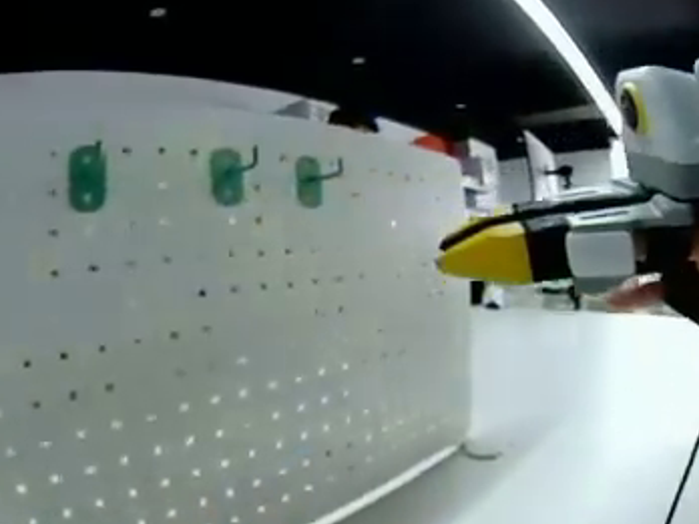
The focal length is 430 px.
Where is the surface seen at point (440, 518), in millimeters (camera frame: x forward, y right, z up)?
(346, 92, -239)

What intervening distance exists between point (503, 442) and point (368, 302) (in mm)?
292

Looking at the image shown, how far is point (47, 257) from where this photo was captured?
0.21 meters

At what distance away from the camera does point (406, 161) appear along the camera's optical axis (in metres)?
0.45

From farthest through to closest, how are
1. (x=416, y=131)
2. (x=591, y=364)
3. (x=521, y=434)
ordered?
(x=416, y=131) > (x=591, y=364) > (x=521, y=434)

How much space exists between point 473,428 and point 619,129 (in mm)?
4950

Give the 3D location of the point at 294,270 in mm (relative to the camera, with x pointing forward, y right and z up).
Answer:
(343, -44, -6)

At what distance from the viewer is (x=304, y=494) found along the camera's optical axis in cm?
33.4

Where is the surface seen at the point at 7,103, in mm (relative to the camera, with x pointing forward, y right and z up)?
(1943, -2096, 1172)

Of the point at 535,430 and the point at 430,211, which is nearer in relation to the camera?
the point at 430,211

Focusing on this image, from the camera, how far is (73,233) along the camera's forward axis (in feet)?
0.75

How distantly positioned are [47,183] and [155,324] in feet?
0.40

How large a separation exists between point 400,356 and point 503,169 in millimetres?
5349

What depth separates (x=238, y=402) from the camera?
29.9cm

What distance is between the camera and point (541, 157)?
6.711 feet

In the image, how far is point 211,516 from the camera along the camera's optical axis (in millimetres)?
272

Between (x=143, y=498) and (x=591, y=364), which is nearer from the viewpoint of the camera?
(x=143, y=498)

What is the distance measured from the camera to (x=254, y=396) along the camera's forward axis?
1.013 feet

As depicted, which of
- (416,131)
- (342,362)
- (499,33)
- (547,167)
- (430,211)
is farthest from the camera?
(416,131)

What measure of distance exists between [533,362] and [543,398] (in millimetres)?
273

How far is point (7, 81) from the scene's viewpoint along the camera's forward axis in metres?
1.93

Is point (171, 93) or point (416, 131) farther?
point (416, 131)

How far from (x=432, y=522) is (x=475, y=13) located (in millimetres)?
3278
